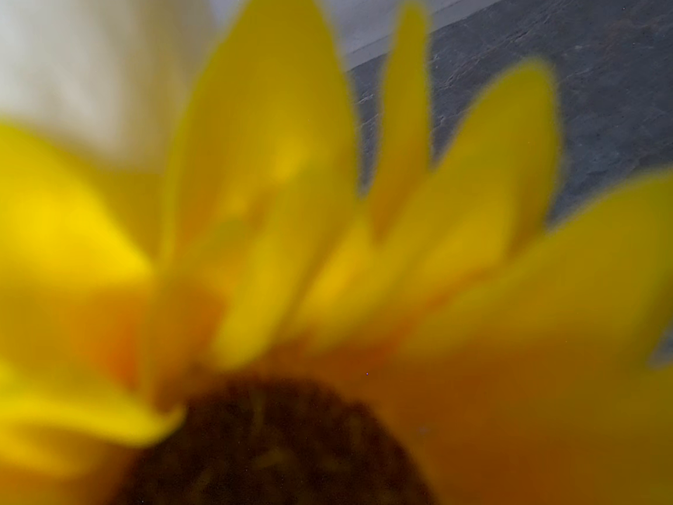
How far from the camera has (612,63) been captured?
34.9 cm

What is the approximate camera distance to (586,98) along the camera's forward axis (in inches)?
13.57

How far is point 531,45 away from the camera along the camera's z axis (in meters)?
0.37

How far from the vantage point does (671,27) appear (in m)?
0.35

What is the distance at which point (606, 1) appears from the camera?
37.0 cm

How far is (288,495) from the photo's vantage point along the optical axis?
6.2 centimetres

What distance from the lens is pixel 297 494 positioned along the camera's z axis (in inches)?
2.46

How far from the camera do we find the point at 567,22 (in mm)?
372
